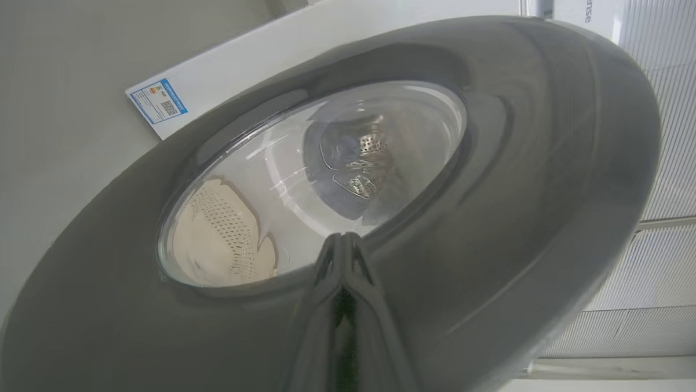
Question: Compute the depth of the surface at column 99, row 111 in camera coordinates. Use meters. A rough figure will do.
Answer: 0.54 meters

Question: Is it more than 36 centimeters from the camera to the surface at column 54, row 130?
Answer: yes

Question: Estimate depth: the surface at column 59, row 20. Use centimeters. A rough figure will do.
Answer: 52 centimeters

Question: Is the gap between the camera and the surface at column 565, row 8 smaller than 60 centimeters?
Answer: yes

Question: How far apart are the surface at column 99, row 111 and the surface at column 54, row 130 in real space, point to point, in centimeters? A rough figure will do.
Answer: 8 centimeters

